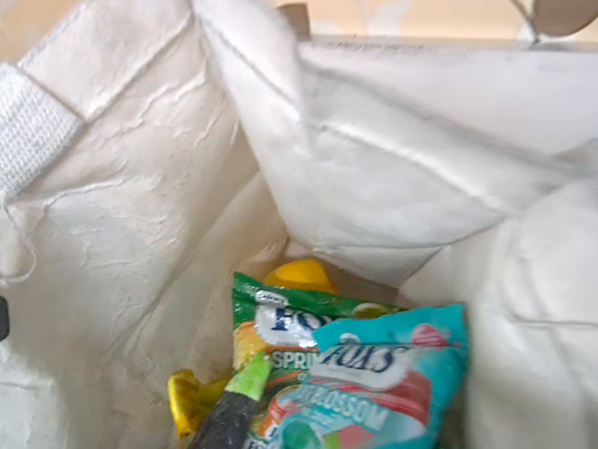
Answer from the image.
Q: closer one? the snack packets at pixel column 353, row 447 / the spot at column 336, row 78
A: the spot at column 336, row 78
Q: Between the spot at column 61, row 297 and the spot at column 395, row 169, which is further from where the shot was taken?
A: the spot at column 61, row 297
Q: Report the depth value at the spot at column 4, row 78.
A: roughly 0.150 meters
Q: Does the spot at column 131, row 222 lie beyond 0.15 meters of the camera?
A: yes
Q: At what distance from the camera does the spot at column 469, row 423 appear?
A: roughly 0.196 meters
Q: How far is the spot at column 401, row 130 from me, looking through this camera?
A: roughly 0.140 meters
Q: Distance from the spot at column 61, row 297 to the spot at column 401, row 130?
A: roughly 0.169 meters
